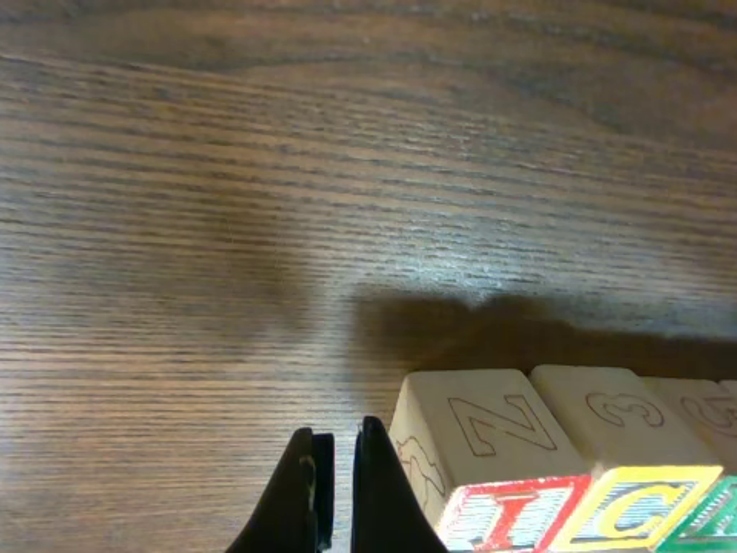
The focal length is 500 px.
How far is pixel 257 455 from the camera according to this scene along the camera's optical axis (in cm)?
12.1

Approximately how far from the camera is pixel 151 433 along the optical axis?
0.357 ft

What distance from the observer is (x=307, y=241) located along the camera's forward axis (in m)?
0.09

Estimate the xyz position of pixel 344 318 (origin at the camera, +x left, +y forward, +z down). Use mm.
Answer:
(5, 104, 9)

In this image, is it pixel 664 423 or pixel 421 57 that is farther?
pixel 664 423

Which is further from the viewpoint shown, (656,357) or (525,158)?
(656,357)

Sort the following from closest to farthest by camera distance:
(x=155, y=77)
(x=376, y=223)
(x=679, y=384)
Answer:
(x=155, y=77), (x=376, y=223), (x=679, y=384)

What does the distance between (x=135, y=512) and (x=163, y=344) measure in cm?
5.6

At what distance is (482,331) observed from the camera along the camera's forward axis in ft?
0.38

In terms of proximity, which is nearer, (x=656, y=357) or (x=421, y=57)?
(x=421, y=57)

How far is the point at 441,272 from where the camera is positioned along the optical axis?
0.10 meters

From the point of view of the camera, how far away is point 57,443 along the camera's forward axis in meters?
0.10

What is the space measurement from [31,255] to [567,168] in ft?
0.32

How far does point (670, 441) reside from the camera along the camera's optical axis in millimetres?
112

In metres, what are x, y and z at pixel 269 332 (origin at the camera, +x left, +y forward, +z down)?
(0.021, 0.102, 0.012)

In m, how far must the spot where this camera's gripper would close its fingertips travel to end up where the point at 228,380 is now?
0.03

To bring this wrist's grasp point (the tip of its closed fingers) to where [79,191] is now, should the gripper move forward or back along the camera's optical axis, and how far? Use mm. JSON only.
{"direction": "back", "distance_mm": 17}

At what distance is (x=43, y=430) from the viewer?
10.1 cm

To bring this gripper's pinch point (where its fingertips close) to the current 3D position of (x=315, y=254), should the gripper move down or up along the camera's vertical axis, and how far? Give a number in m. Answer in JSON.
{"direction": "up", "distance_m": 0.038}

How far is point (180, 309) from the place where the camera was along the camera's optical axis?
0.09 metres

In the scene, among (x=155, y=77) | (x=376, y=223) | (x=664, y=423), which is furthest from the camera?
(x=664, y=423)

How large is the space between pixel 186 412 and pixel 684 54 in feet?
0.39

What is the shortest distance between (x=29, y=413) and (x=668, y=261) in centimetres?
14.3

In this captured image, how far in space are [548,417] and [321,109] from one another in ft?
0.26

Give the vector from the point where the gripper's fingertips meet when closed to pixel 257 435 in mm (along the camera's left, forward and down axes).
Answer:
(17, 22, 4)

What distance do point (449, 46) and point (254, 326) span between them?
0.203 feet

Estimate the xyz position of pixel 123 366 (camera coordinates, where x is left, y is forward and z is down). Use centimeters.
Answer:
(5.0, 9.8, 1.8)
